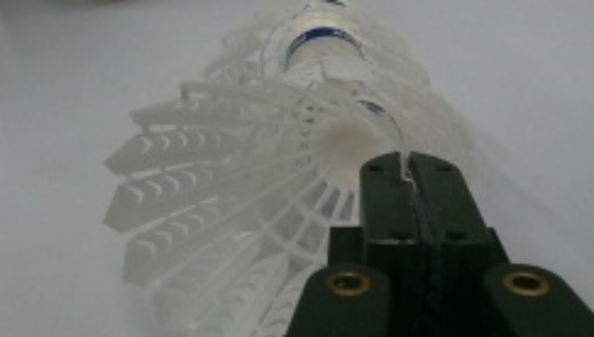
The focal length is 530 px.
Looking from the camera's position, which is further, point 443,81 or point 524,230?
point 443,81

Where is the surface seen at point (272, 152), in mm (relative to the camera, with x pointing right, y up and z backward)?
(-7, 5, -165)

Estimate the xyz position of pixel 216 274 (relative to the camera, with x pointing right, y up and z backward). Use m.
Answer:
(-0.022, -0.030, -0.151)

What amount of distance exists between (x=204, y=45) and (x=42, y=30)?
0.072 meters

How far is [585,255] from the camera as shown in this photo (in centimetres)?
14.1

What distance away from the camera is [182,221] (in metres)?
0.166

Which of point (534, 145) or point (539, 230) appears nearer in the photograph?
point (539, 230)

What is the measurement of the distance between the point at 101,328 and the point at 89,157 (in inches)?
2.51

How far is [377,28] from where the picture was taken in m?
0.219

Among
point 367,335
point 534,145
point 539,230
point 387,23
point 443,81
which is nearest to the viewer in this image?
point 367,335

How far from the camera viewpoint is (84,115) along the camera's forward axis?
7.85 inches

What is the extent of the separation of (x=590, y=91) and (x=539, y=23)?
0.044 m

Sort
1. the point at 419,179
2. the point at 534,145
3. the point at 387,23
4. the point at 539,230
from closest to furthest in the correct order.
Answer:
the point at 419,179
the point at 539,230
the point at 534,145
the point at 387,23

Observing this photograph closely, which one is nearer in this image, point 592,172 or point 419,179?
point 419,179

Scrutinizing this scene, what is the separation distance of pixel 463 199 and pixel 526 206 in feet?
0.255

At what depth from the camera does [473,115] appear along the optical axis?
0.593ft

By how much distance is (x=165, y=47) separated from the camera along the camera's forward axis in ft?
0.729

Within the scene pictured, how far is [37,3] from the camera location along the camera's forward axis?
9.88 inches

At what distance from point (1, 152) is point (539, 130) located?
182mm

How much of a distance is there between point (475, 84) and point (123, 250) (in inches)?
5.18

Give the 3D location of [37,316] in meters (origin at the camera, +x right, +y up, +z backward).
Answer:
(-0.068, -0.039, -0.149)

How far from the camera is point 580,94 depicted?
0.599 feet

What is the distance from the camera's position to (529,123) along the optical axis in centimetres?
17.6
